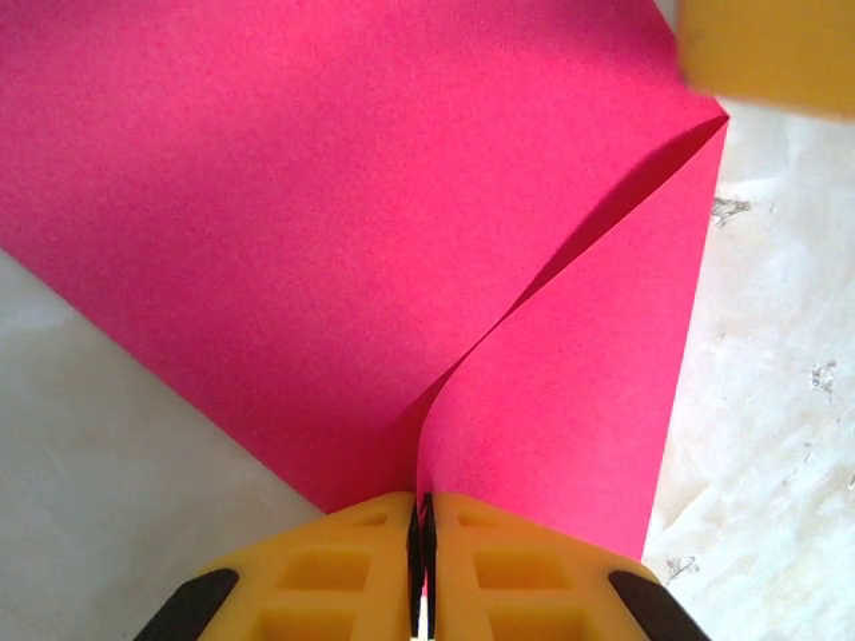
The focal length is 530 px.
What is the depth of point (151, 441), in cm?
7.6
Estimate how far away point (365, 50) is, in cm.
7.3
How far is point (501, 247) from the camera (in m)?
0.087
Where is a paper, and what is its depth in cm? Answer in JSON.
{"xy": [298, 199], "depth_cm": 7.4}
